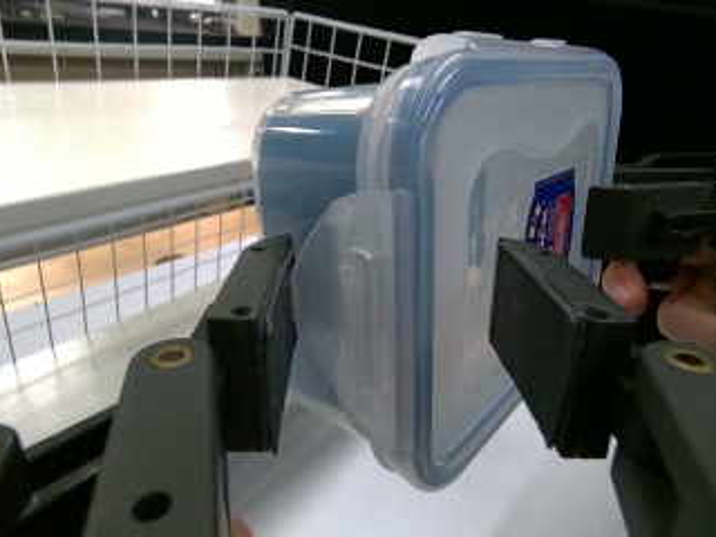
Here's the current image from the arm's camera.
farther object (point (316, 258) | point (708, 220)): Point (708, 220).
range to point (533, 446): 365 mm.
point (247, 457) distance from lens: 314 mm.
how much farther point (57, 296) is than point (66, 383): 91 mm.
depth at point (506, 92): 107 mm.
